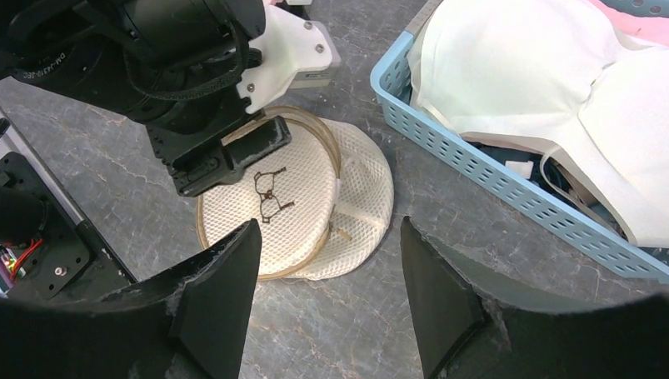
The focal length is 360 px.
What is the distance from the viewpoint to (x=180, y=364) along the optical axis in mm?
72

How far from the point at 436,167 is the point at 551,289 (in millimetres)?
156

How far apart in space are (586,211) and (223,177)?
314 mm

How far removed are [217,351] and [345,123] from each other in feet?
1.076

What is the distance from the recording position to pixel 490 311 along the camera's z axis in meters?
0.065

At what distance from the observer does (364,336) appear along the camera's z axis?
34.5 cm

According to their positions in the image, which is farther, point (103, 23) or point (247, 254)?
point (103, 23)

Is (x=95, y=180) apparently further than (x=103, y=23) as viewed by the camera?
Yes

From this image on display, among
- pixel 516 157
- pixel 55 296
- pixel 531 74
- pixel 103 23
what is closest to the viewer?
pixel 103 23

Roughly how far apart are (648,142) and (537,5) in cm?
13.6

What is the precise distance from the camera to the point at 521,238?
345mm

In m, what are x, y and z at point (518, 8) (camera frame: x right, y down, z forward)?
(0.153, -0.150, 0.296)

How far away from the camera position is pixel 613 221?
31.7cm

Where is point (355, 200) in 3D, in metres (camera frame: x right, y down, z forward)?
(0.022, 0.011, 0.377)

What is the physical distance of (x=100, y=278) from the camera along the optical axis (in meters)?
0.401

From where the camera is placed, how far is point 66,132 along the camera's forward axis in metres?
0.462

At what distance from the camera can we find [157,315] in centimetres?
6.3

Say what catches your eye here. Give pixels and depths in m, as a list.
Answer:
- bag (295, 195): 0.342 m
